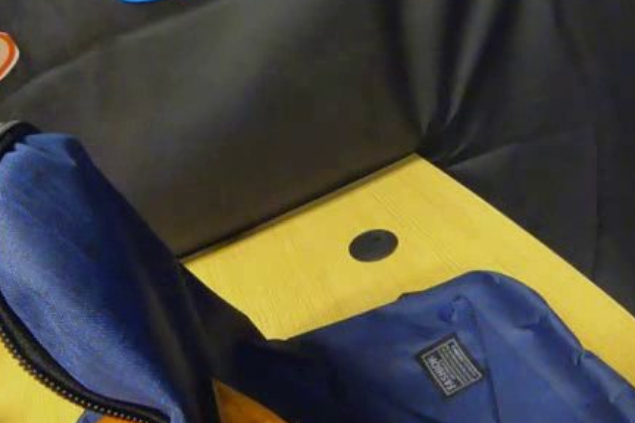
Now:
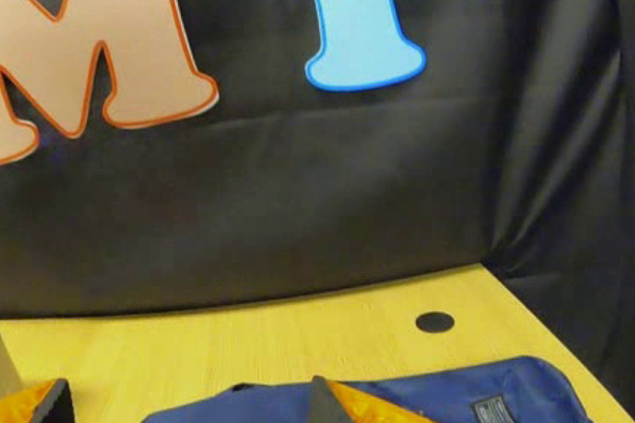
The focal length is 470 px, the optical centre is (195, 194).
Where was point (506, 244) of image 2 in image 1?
[439, 125]
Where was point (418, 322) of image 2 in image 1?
[352, 249]
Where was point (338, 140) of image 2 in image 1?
[183, 55]
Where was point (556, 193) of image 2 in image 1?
[477, 56]
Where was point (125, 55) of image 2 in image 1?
out of view
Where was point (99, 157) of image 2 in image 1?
out of view
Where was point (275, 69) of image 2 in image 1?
out of view
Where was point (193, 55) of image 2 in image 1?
out of view
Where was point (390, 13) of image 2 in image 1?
out of view
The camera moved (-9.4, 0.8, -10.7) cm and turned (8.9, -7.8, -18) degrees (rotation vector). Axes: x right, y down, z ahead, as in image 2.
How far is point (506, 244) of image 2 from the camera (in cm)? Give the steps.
In image 1: (439, 125)
Lens distortion: too large to triangulate
Depth ≈ 60.5 cm
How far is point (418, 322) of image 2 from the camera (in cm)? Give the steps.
In image 1: (352, 249)
Lens distortion: too large to triangulate
Depth ≈ 53.2 cm
